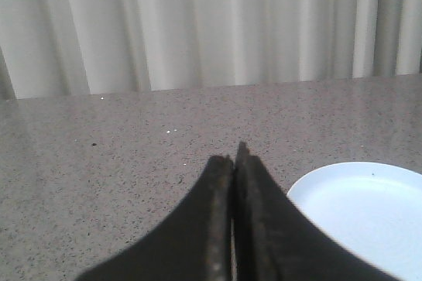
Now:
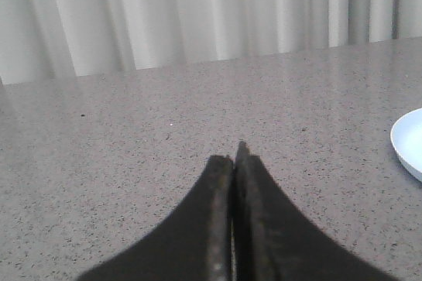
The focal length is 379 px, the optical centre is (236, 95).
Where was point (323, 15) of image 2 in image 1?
[348, 44]
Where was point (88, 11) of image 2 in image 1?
[105, 30]
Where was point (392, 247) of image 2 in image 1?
out of view
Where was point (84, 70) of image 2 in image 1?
[98, 88]
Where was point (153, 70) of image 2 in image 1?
[168, 93]
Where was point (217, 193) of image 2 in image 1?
on the gripper
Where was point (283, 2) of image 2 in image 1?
[306, 30]
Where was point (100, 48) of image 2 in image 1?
[115, 67]
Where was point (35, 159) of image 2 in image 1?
[42, 198]
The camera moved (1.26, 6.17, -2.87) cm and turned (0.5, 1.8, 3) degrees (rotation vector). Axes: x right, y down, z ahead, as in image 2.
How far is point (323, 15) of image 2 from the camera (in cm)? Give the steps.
Match in image 1: (348, 44)
Lens distortion: small
With the camera's turn undone = (348, 44) rotated by (-0.5, -1.8, -3) degrees = (332, 42)
Shift in y = 42 − 15 = 27 px
Pixels from centre = 42 − 95 = -53 px
Depth = (focal length × move down − pixels from centre × move ahead) ÷ shift = (379 × 6.17 − (-53) × (-2.87)) ÷ 27 = (2338.43 − 152.11) ÷ 27 = 2186.32 ÷ 27 = 81.0 cm
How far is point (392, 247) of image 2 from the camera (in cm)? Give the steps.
Match in image 1: out of view, so can't triangulate
Estimated depth ≈ 30.5 cm
